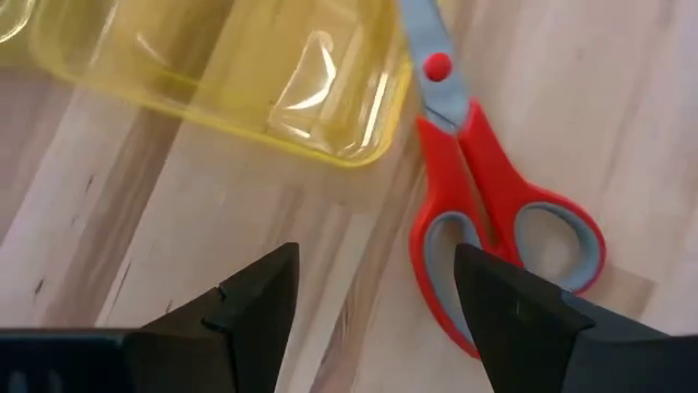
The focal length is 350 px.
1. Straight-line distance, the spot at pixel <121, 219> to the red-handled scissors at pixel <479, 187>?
0.142 meters
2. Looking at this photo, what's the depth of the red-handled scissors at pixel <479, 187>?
0.142 meters
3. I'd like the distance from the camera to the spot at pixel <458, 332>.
0.138 meters
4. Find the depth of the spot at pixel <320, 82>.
0.147 meters
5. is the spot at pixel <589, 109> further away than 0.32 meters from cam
No
